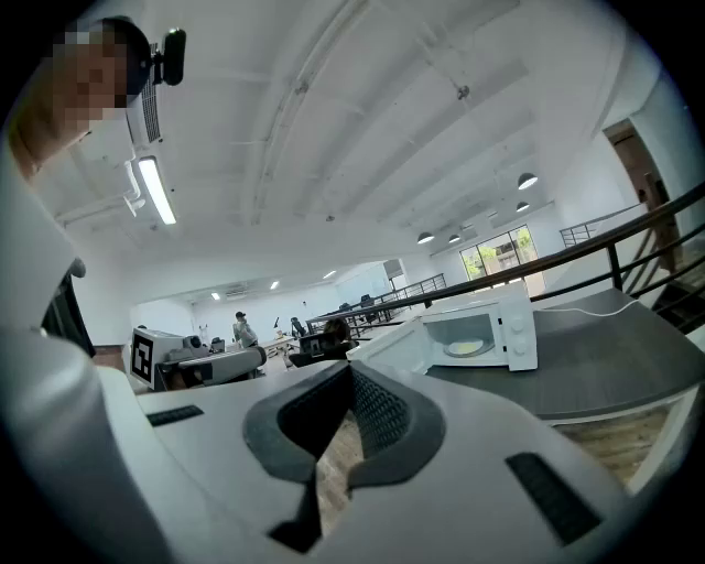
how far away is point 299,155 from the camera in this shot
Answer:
98.9 in.
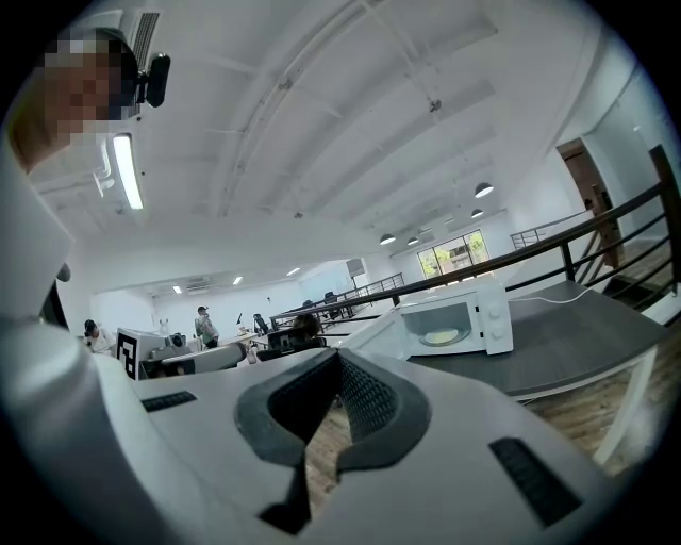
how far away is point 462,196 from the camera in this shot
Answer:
206.6 in.
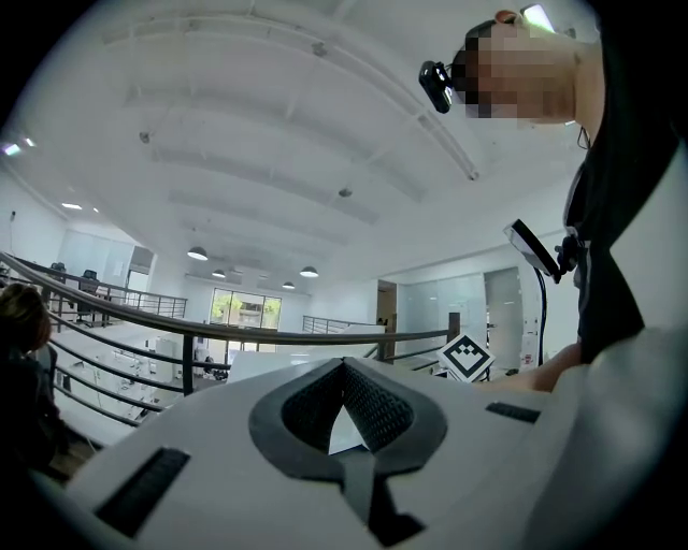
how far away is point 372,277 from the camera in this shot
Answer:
169.1 in.
